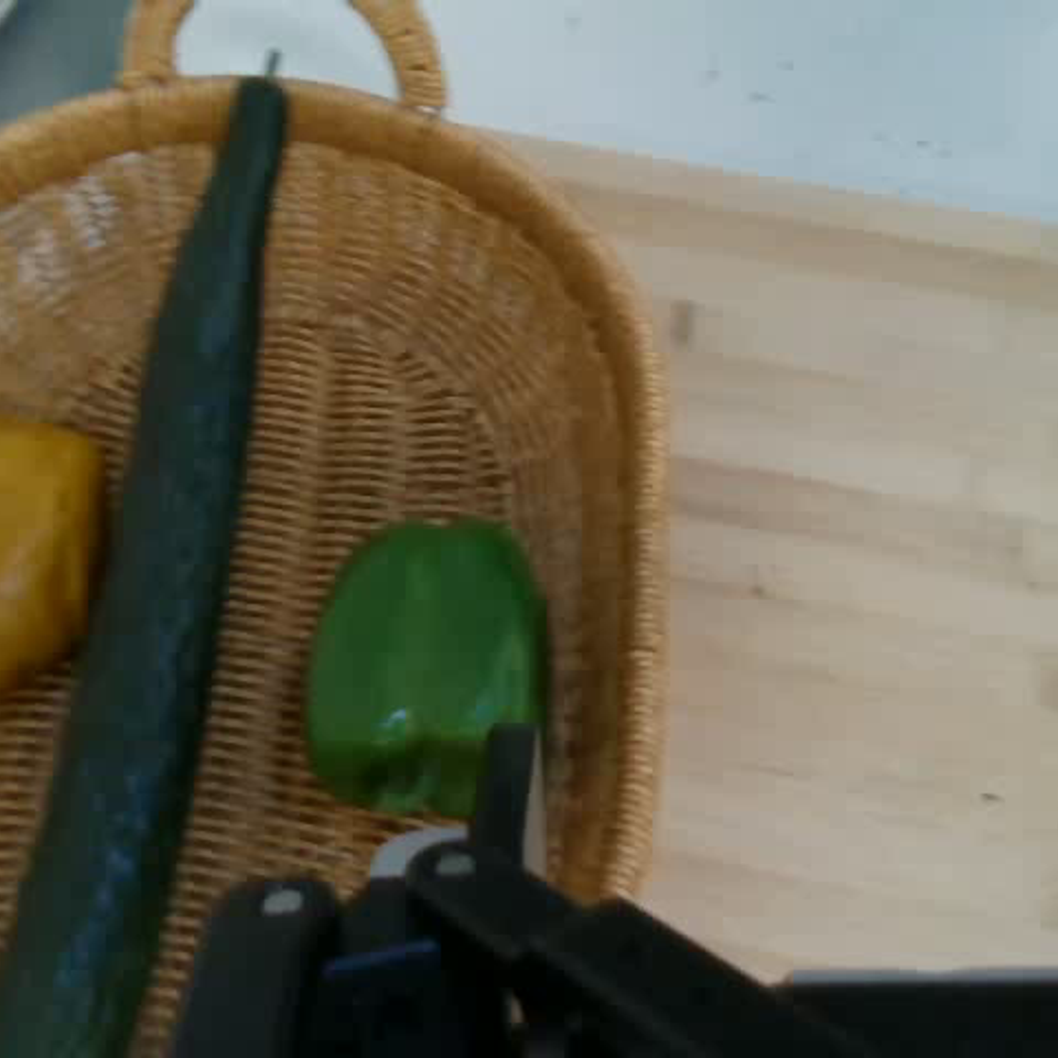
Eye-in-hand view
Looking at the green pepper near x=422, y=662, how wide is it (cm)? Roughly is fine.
Approximately 7 cm.
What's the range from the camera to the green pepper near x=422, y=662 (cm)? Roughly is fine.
The green pepper near x=422, y=662 sits about 36 cm away.
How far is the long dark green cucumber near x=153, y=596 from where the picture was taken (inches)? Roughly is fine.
It's roughly 15 in from the lens.
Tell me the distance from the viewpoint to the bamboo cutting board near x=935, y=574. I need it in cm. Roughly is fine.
48 cm, roughly.
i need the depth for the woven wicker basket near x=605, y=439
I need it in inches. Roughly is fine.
17 in, roughly.
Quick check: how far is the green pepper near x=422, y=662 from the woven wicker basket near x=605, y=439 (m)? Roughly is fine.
They're about 0.11 m apart.
